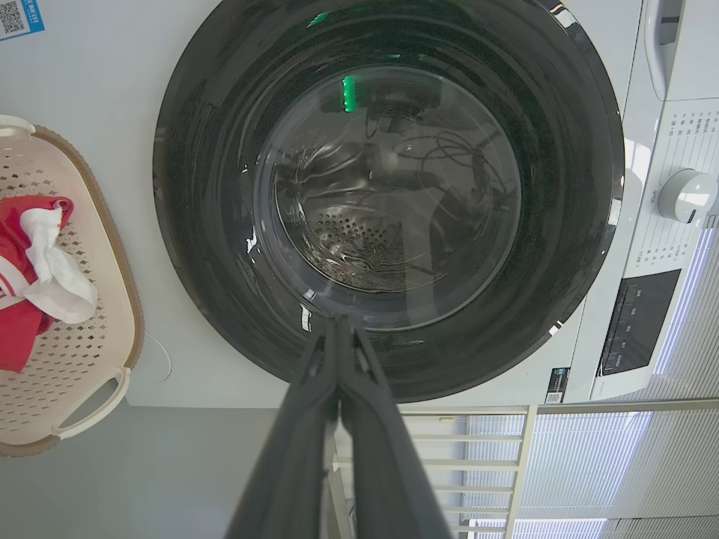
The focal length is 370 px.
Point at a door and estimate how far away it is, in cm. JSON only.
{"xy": [207, 187], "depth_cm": 36.6}
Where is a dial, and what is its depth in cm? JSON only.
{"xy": [688, 196], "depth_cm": 34.6}
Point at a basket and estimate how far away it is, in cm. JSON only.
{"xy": [94, 194], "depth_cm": 40.0}
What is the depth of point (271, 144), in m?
0.380
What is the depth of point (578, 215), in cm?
34.0
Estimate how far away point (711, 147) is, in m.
0.345
